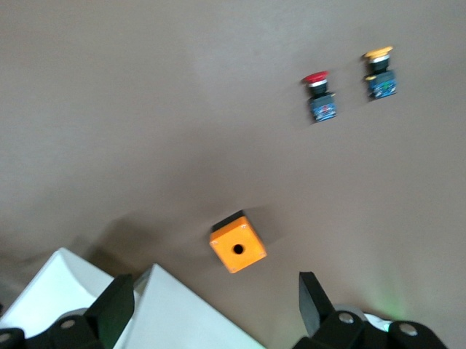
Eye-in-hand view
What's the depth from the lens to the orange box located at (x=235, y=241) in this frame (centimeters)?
50.0 cm
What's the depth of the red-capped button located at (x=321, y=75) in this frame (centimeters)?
45.2 cm
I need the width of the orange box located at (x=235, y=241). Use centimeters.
7.9 cm
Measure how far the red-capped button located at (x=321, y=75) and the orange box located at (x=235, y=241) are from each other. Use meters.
0.314 m
